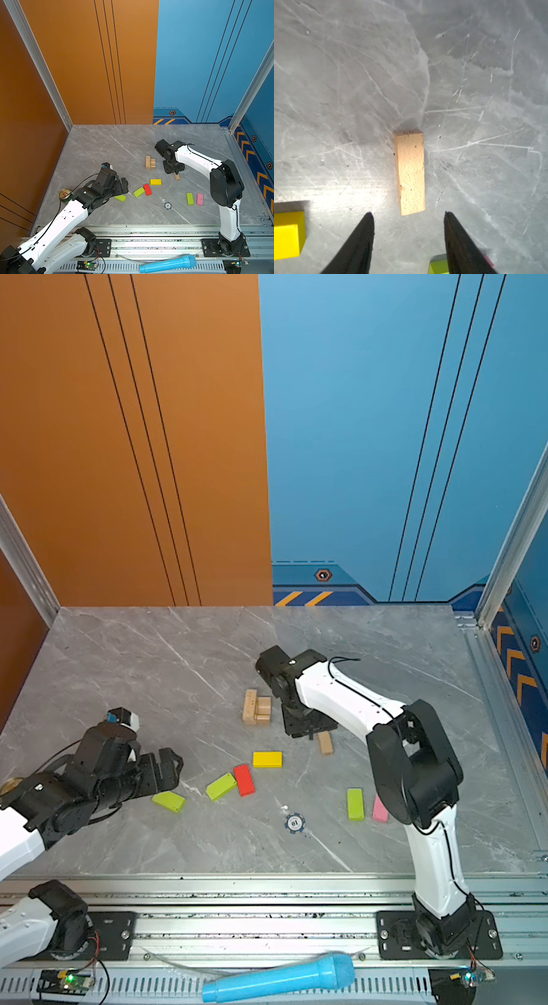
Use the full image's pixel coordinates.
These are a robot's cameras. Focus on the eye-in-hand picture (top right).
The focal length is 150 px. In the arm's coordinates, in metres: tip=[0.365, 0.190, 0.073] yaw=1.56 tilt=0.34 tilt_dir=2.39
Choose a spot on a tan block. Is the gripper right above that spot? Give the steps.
Tan block: at (410, 173)
Spot straight below the gripper: (392, 173)
Error right in the image: about 0.015 m
Error up in the image: about 0.005 m
Image right, in the arm's axes = (cos(yaw), sin(yaw)) = (cos(1.56), sin(1.56)) = (0.011, 1.000)
Image up, in the arm's axes = (-sin(yaw), cos(yaw)) = (-1.000, 0.011)
Move = error right * image right + error up * image up = 0.015 * (0.011, 1.000) + 0.005 * (-1.000, 0.011) = (-0.005, 0.015) m
New position = tip + move = (0.365, 0.190) + (-0.005, 0.015) = (0.360, 0.205) m
Length of the move = sqrt((-0.005)^2 + 0.015^2) = 0.016 m
Lined up (within 0.02 m)? 0.016 < 0.02, so yes
